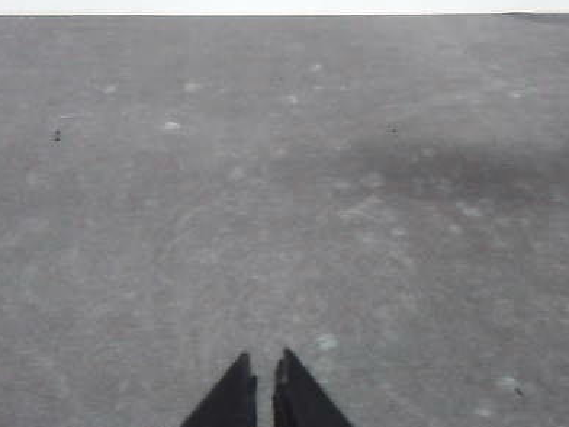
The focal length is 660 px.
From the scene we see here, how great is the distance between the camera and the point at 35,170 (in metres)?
0.41

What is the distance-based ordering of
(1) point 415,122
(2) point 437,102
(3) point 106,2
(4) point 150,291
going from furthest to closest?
1. (3) point 106,2
2. (2) point 437,102
3. (1) point 415,122
4. (4) point 150,291

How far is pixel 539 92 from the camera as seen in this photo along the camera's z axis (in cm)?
55.6

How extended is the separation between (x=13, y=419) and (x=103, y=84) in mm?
337

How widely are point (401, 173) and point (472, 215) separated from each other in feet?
0.19

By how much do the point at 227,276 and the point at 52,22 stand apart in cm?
45.0

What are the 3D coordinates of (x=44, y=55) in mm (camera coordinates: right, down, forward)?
(-213, -140, 582)

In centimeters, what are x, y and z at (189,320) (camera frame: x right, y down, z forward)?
(-4.4, 4.9, 30.1)

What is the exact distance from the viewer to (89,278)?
0.32m

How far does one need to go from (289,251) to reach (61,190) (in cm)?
14.6

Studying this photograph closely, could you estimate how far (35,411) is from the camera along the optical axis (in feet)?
0.83

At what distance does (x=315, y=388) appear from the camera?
0.368 feet

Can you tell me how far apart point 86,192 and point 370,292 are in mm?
182

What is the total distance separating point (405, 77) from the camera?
0.57 metres

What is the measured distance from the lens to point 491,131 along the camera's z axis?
487 millimetres

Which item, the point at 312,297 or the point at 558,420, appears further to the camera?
the point at 312,297

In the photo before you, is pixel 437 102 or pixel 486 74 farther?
pixel 486 74

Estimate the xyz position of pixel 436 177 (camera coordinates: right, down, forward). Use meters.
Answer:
(0.097, -0.023, 0.425)

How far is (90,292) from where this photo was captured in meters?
0.32

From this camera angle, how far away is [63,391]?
10.33 inches

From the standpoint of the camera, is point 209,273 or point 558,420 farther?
point 209,273

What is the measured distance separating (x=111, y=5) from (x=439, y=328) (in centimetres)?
52.9

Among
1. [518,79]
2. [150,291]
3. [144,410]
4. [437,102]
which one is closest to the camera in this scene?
[144,410]
